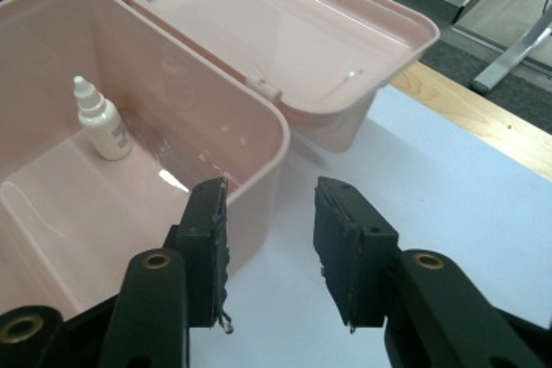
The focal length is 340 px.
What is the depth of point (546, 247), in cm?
26.1
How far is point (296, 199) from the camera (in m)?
0.285
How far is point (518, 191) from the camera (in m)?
0.286
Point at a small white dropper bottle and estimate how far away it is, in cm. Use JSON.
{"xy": [103, 120], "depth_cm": 26.7}
